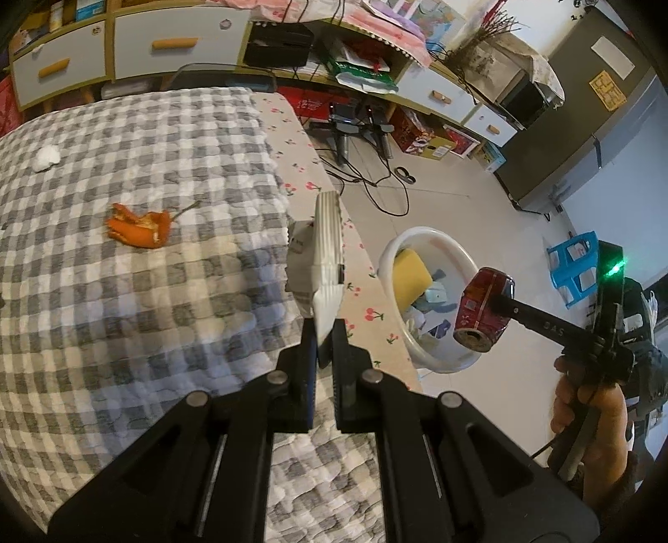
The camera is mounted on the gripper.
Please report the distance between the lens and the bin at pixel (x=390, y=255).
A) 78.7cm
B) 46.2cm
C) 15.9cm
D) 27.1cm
D)
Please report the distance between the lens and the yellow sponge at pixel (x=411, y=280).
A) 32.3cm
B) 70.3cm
A)
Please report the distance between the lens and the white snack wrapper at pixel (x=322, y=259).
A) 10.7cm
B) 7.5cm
A)
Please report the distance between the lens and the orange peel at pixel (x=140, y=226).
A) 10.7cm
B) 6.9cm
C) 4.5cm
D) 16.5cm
D)
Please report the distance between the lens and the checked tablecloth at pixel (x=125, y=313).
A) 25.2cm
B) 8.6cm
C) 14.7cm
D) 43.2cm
C)
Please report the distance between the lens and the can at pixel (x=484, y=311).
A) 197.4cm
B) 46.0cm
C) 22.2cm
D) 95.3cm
C)
